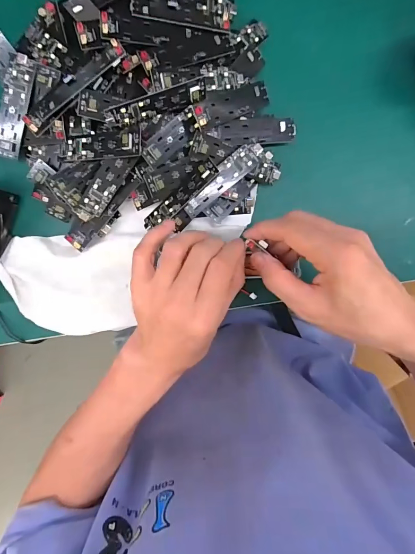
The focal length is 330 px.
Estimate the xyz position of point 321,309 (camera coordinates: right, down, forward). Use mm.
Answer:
(86, 24, 253)

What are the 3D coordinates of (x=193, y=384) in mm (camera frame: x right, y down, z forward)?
(-17, 131, 409)

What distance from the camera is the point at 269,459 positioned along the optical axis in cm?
27.1

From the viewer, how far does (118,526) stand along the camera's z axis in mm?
272

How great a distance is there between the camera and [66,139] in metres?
0.300

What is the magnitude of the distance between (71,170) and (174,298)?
0.540 feet

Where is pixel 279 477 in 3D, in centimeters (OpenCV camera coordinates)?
(5.2, 14.5, 24.7)

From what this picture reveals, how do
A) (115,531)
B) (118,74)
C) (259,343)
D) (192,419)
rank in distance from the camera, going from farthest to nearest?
(259,343), (192,419), (118,74), (115,531)

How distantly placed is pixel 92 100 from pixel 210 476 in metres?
0.332

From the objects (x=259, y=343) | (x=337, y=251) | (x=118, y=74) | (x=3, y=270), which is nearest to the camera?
(x=337, y=251)

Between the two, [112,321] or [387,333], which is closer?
[387,333]

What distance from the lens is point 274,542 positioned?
20.2cm

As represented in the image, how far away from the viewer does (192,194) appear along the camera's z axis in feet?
1.020

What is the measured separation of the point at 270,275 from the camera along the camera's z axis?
0.269 meters

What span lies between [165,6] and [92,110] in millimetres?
120

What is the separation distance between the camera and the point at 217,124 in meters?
0.300

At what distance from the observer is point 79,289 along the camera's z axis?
339 mm

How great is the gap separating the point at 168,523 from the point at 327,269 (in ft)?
0.706

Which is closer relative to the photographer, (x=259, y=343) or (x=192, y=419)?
(x=192, y=419)

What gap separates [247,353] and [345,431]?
0.134 metres

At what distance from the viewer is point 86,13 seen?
0.962 feet

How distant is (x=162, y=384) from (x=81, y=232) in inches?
6.40

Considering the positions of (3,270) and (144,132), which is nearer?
(144,132)
